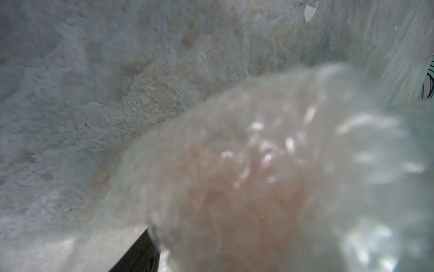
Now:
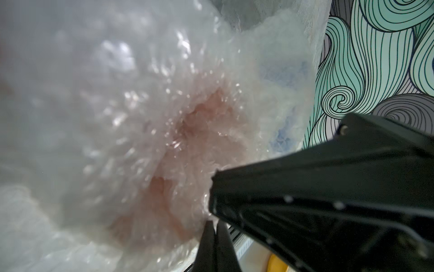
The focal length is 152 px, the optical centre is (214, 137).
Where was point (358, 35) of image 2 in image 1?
out of view
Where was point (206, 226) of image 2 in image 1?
moved
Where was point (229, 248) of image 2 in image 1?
on the gripper
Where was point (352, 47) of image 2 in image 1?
out of view
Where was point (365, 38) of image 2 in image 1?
out of view
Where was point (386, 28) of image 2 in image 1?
out of view
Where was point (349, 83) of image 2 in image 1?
out of view
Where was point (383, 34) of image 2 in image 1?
out of view
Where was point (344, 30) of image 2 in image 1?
out of view
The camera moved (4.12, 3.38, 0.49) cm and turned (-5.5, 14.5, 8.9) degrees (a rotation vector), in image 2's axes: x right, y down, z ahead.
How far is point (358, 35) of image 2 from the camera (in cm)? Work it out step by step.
Match in image 1: out of view, so can't triangulate
Depth ≈ 51.3 cm
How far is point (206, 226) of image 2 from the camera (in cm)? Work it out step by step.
Match in image 1: it moved, so can't triangulate
Depth ≈ 8.5 cm
